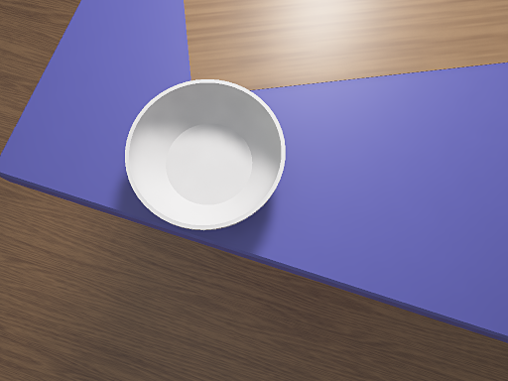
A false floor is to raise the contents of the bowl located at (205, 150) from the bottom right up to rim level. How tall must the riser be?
0.027 metres.
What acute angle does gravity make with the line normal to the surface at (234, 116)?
35 degrees.
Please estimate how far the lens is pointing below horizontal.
74 degrees.
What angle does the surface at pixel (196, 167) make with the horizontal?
0 degrees.
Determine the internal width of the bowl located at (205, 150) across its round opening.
0.110 metres.
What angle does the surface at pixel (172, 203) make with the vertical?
53 degrees.
